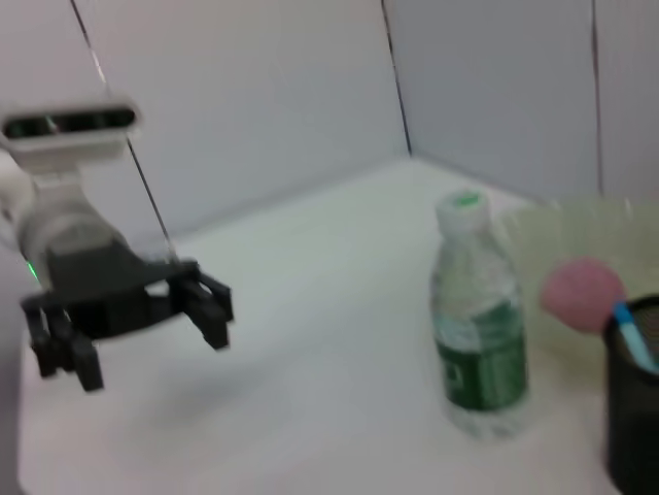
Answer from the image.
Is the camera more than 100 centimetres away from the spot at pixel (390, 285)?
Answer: no
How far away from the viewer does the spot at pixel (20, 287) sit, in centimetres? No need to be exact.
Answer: 84 centimetres
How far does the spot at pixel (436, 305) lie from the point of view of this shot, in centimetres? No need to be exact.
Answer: 40 centimetres
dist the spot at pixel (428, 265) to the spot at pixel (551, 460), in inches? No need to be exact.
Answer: 11 inches
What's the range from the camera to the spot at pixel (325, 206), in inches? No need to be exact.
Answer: 35 inches
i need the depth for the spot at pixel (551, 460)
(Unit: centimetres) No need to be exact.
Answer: 42 centimetres
